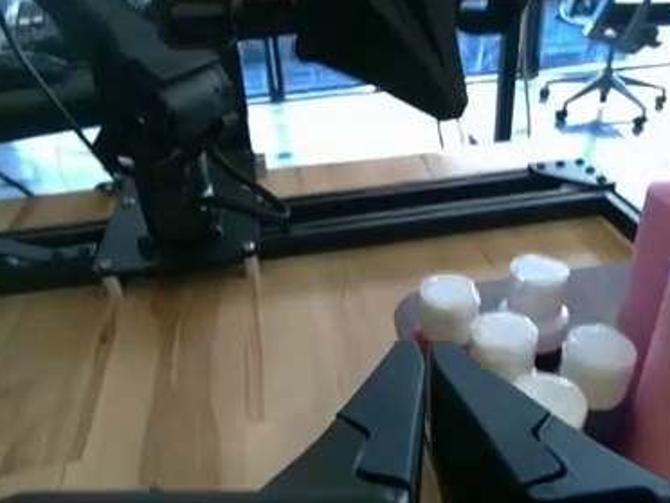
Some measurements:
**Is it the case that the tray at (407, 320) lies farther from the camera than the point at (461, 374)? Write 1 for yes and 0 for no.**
1

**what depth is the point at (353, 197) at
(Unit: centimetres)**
52.3 centimetres

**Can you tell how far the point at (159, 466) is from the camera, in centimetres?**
31.6 centimetres

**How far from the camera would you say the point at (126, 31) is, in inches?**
15.7 inches

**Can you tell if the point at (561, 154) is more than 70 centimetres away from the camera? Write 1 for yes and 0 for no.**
0

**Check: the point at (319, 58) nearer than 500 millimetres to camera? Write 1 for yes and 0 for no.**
1

